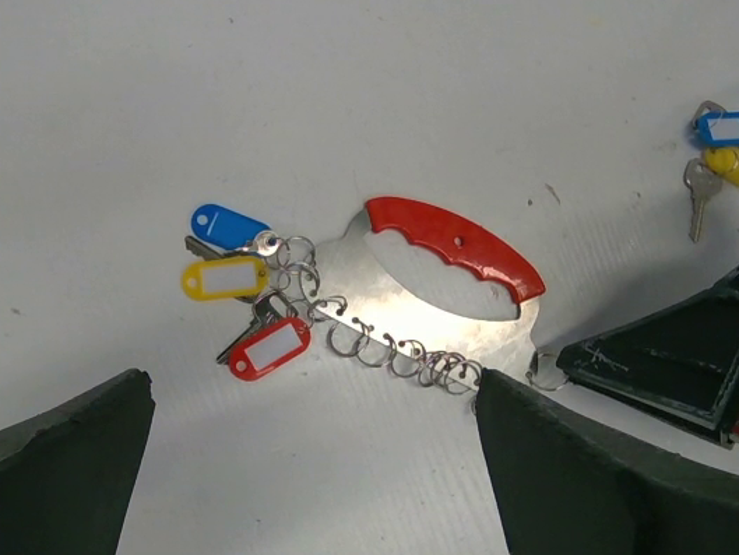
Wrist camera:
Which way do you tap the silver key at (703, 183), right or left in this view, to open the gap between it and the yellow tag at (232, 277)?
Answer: right
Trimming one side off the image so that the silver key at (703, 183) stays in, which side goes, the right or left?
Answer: left
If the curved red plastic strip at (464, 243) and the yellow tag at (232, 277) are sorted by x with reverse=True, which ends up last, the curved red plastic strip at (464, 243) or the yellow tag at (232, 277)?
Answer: the yellow tag
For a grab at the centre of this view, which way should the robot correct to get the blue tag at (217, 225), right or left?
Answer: left
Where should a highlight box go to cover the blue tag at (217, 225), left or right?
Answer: left
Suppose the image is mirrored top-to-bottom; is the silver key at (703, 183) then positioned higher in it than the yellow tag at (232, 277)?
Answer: no
